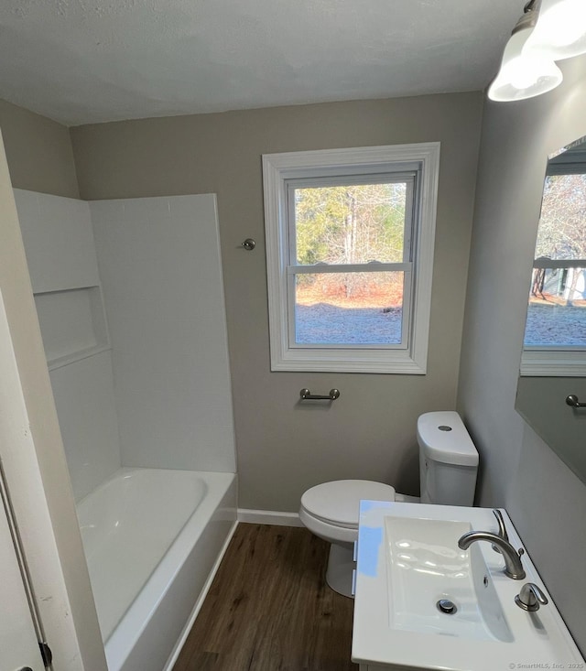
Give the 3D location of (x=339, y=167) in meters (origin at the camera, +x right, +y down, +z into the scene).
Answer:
(0.23, -0.83, 1.84)

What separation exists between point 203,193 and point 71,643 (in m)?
1.81

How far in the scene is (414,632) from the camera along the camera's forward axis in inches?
35.0

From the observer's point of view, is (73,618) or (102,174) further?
(102,174)

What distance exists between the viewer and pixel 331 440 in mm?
2156

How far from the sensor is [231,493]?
7.32 ft

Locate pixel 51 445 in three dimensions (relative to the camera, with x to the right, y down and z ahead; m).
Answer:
(-0.47, 0.21, 0.72)

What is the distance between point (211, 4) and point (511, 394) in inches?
59.6

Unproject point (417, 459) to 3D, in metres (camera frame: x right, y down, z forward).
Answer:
(0.70, 0.70, 2.10)

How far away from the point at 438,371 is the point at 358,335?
46 cm

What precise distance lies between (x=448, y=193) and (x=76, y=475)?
2400mm

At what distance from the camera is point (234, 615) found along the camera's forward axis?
5.74ft

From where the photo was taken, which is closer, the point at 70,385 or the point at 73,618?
the point at 73,618

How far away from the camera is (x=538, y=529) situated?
3.47ft

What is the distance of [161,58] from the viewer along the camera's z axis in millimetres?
1333

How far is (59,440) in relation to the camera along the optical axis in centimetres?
74

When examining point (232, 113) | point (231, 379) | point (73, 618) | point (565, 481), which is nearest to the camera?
point (73, 618)

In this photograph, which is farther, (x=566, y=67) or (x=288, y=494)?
(x=288, y=494)

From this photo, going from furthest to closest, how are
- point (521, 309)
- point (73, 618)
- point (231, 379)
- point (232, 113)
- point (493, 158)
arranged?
1. point (231, 379)
2. point (232, 113)
3. point (493, 158)
4. point (521, 309)
5. point (73, 618)

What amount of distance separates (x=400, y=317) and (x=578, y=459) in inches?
50.4

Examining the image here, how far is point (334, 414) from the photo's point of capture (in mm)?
2117

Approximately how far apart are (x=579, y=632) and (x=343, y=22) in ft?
5.76

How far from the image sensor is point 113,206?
2008 mm
